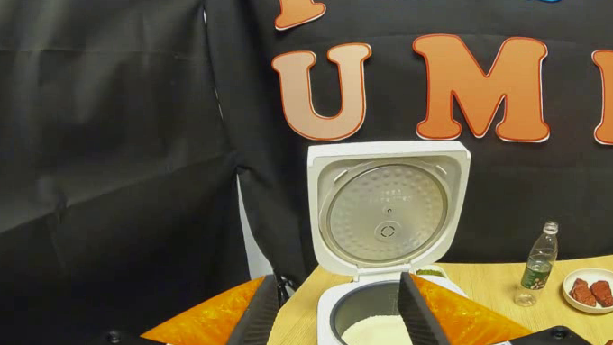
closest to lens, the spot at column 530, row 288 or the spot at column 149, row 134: The spot at column 530, row 288.
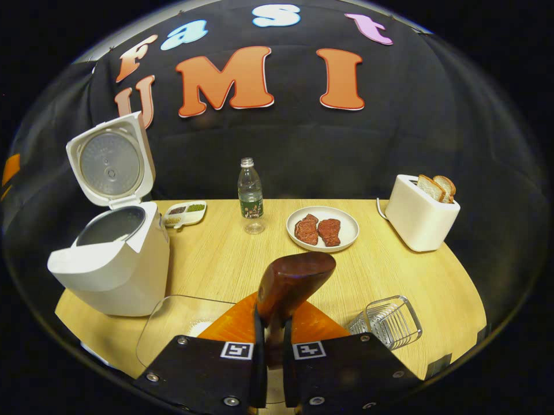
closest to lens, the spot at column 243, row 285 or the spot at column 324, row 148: The spot at column 243, row 285.
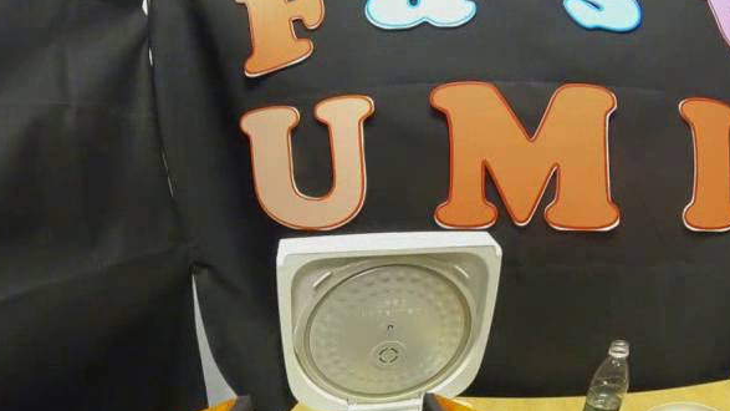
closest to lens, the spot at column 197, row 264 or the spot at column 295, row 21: The spot at column 295, row 21.
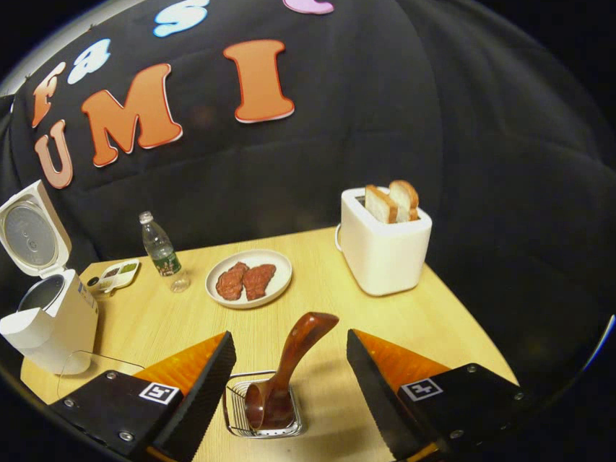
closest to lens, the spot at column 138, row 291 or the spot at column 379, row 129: The spot at column 138, row 291.
